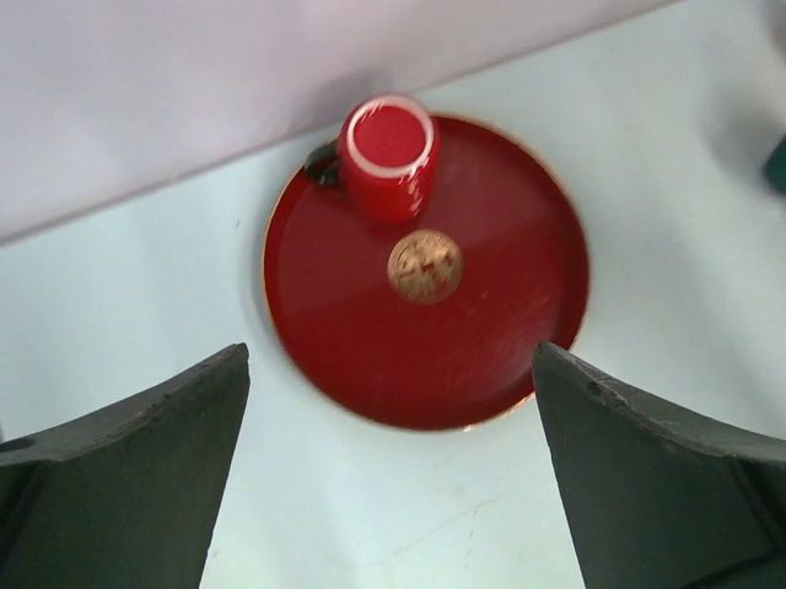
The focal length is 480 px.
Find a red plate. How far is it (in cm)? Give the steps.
Position in the image: (437, 358)
Edge pixels: (281, 338), (577, 222)
Size in the image = √((577 − 281)² + (338 − 222)²) = 318 px
Real size ≈ 29.7 cm
Distance = focal length × real size / size in the image = 480 × 29.7 / 318 = 44.8 cm
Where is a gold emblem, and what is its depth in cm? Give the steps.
Position in the image: (424, 263)
Edge pixels: (387, 266), (462, 266)
Size in the image = 462 − 387 = 75 px
Real size ≈ 7.2 cm
Distance = focal length × real size / size in the image = 480 × 7.2 / 75 = 46.1 cm
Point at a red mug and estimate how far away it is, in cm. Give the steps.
Position in the image: (381, 160)
Edge pixels: (353, 201), (420, 104)
Size in the image = √((420 − 353)² + (201 − 104)²) = 118 px
Real size ≈ 10.2 cm
Distance = focal length × real size / size in the image = 480 × 10.2 / 118 = 41.5 cm
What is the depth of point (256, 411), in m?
0.436
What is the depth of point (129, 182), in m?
0.457
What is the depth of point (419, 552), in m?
0.419
